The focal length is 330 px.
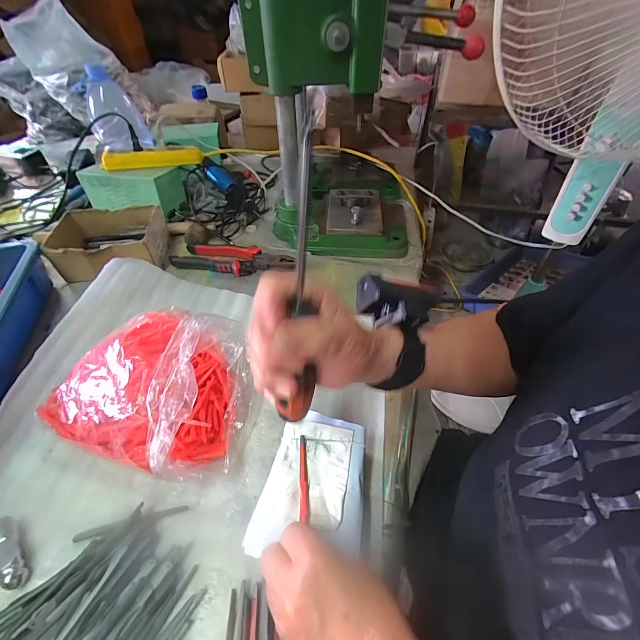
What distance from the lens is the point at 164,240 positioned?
1.995 ft

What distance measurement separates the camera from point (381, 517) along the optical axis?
0.316 m

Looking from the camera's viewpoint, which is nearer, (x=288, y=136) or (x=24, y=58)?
(x=288, y=136)

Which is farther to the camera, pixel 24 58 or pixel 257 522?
pixel 24 58

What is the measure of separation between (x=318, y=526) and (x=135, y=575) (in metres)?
0.161

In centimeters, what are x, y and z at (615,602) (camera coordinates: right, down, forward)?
(13.6, 13.0, 15.2)

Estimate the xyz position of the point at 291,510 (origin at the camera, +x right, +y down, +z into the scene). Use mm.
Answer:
(-25, 163, 284)

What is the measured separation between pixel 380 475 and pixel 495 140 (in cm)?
154.0

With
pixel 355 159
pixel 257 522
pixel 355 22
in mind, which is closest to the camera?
pixel 257 522

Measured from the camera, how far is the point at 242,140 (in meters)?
1.029

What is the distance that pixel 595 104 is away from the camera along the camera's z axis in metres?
0.408

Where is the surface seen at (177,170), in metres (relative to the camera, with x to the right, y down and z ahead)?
(-0.296, -0.310, 0.688)

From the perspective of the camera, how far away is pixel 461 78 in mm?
794

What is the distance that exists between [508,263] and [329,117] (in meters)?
0.891

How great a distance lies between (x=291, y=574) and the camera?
20.5 cm

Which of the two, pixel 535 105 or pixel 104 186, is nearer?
pixel 535 105

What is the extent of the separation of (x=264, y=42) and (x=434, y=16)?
46.9 centimetres

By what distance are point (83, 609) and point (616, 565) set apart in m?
0.368

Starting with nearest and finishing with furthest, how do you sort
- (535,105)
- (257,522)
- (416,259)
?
(257,522)
(535,105)
(416,259)

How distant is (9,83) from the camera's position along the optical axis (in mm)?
911

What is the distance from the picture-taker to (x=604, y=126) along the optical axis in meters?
0.433

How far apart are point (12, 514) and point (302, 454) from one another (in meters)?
0.289

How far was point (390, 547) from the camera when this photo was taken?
30.2 centimetres
